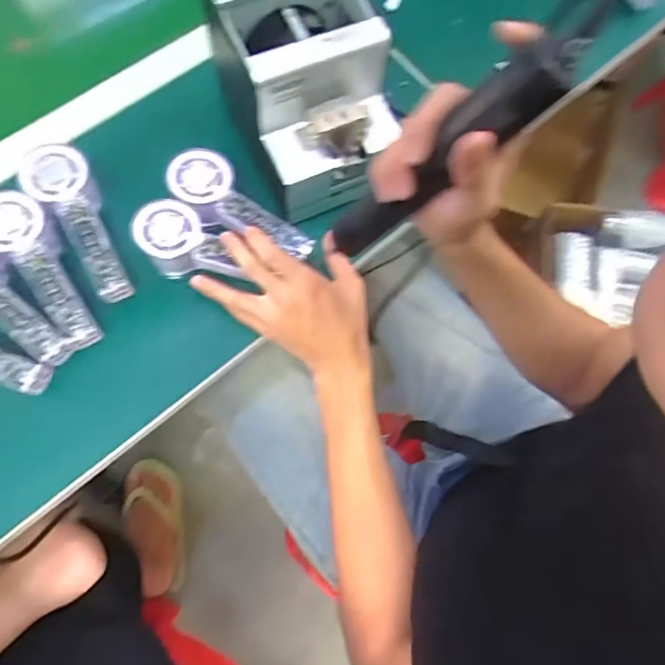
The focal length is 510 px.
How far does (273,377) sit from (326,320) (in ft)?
0.59

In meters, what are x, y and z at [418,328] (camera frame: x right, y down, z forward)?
(0.119, -0.005, 0.702)

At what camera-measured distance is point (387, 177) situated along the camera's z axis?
0.33 meters

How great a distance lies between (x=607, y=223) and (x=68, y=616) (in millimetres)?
1044

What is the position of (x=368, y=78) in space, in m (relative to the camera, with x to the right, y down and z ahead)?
(0.033, -0.229, 0.456)

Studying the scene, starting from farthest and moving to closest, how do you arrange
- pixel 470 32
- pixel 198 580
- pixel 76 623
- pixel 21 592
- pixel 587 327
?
pixel 198 580 > pixel 470 32 > pixel 76 623 > pixel 21 592 > pixel 587 327

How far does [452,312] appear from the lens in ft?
2.28

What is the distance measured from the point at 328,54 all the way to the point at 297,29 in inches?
2.78

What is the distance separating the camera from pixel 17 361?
17.25 inches

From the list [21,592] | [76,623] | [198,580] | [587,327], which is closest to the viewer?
[587,327]

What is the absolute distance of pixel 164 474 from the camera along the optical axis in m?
1.13

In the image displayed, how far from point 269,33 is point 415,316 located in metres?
0.39

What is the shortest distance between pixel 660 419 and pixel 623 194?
0.68 meters

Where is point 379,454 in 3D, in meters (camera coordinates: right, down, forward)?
(0.041, 0.107, 0.441)

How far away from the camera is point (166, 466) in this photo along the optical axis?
1.13m

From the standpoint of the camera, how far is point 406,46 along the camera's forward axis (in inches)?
24.88

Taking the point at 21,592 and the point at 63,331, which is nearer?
the point at 63,331

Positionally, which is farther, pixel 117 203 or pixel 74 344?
pixel 117 203

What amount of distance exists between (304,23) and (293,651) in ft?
3.76

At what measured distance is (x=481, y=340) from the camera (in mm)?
701

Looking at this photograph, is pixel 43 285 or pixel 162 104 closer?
pixel 43 285

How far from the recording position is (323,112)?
0.45m

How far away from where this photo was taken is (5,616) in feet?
1.66
